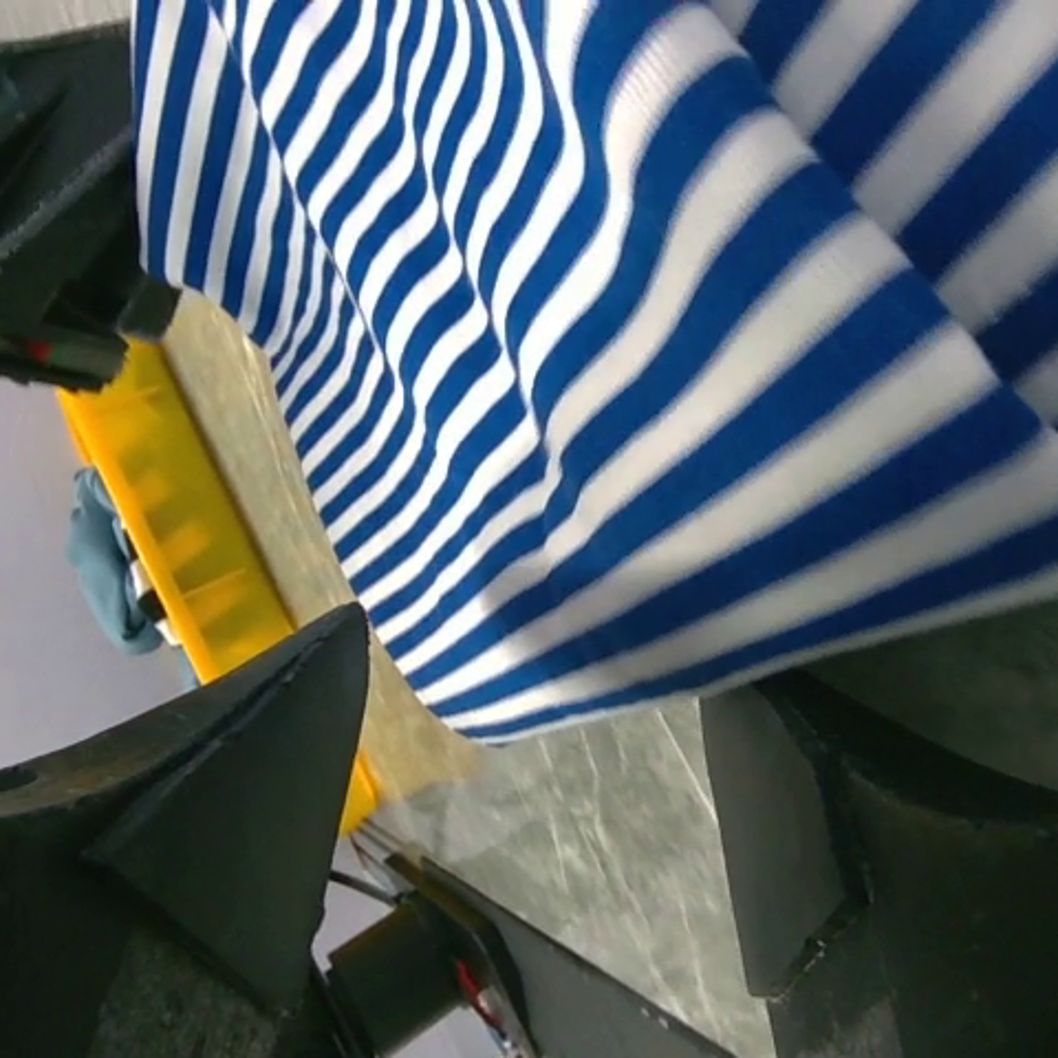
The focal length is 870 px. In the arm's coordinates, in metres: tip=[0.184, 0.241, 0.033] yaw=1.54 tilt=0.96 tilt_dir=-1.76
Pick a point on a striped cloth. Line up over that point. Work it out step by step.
Striped cloth: at (953, 276)
Spot straight below the gripper: (646, 570)
Error right in the image ≈ 0.043 m
Error up in the image ≈ 0.077 m
Image right, in the arm's axes = (cos(yaw), sin(yaw)) = (cos(1.54), sin(1.54)) = (0.031, 1.000)
Image up, in the arm's axes = (-sin(yaw), cos(yaw)) = (-1.000, 0.031)
Move = error right × image right + error up × image up = 0.043 × (0.031, 1.000) + 0.077 × (-1.000, 0.031) = (-0.076, 0.045) m
New position = tip + move = (0.184, 0.241) + (-0.076, 0.045) = (0.108, 0.286) m
Length of the move = √((-0.076)² + 0.045²) = 0.088 m
Lined up already (within 0.02 m)? 0.088 ≥ 0.02, so no
